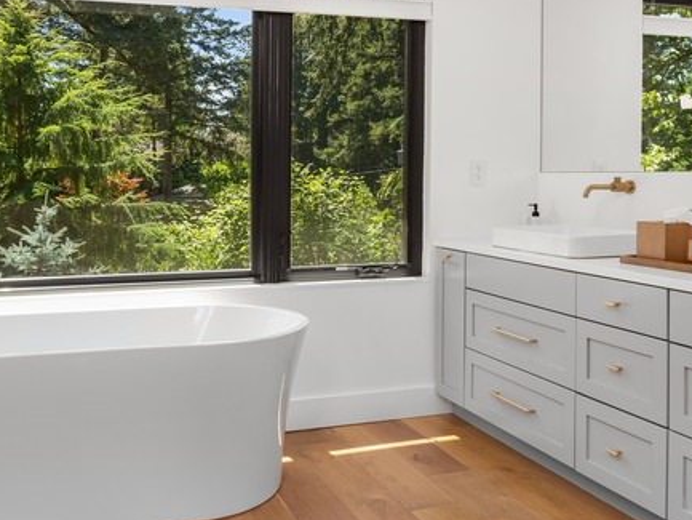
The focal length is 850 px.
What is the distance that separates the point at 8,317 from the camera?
3070 millimetres

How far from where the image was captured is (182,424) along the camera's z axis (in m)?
2.57

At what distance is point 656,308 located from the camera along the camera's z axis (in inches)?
98.6

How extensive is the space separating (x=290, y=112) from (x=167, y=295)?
914 millimetres

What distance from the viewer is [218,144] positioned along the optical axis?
3497 millimetres

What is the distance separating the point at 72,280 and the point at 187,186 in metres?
0.60

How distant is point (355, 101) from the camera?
12.1ft

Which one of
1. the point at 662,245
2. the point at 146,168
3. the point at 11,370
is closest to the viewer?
the point at 11,370

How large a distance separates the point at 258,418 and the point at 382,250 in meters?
1.31

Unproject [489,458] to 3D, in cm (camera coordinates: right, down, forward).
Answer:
(55, 75, 326)

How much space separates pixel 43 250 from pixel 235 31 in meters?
1.17

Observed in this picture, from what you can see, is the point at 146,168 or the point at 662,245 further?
the point at 146,168

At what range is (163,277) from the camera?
11.3ft

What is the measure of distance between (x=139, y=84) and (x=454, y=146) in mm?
1374

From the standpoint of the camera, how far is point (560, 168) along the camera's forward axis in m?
3.78

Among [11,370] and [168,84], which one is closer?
[11,370]

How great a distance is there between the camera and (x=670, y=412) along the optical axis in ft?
8.02

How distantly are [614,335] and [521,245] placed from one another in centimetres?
69

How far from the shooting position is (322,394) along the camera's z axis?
3.61 m

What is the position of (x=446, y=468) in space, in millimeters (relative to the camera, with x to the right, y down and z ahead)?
(369, 764, 3141)

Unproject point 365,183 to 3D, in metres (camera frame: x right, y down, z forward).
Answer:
(0.08, -0.34, 3.74)

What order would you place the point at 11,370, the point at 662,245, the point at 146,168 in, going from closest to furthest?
1. the point at 11,370
2. the point at 662,245
3. the point at 146,168
